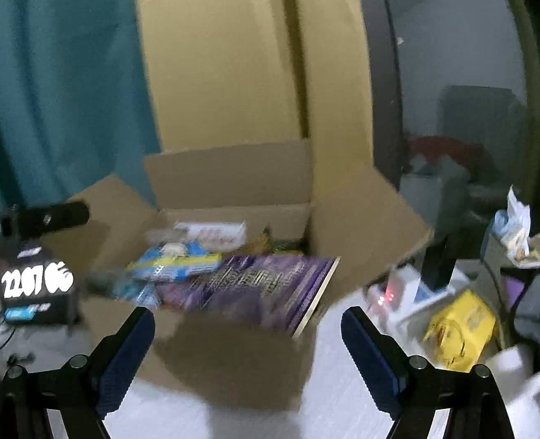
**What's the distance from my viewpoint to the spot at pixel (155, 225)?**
41.3 centimeters

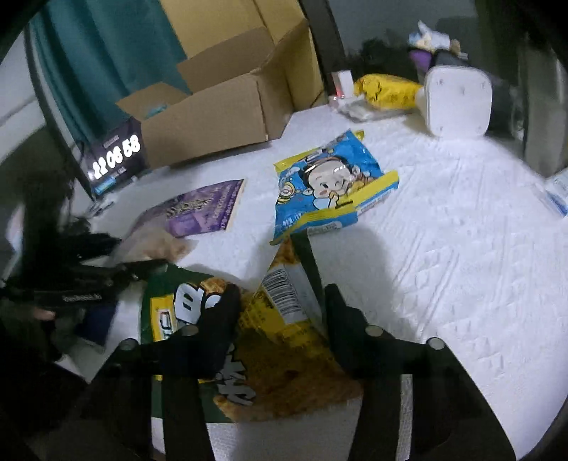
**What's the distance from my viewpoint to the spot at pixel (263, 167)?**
28.3 centimeters

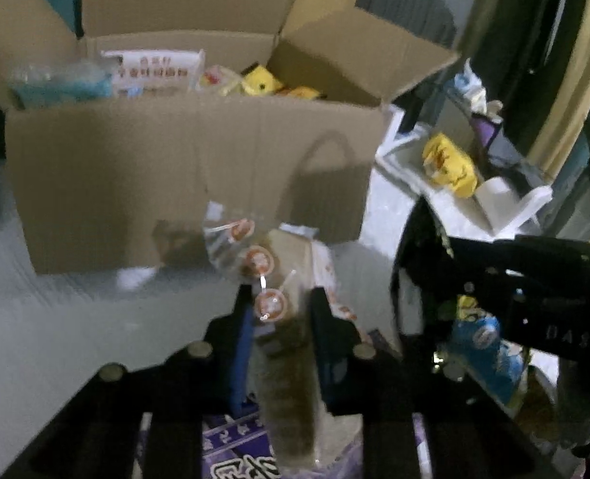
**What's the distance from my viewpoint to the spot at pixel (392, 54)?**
24.0 centimeters

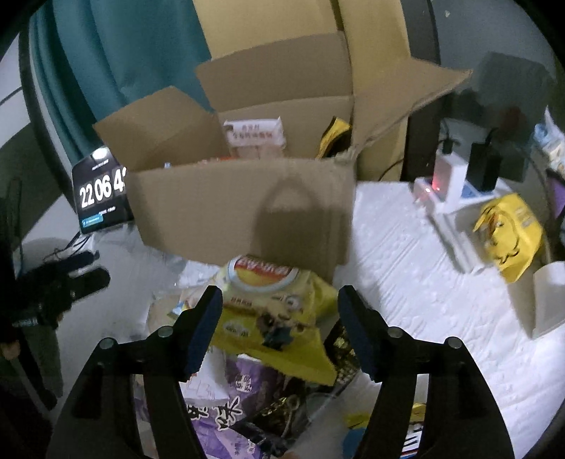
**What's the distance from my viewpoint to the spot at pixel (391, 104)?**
13.9 centimeters

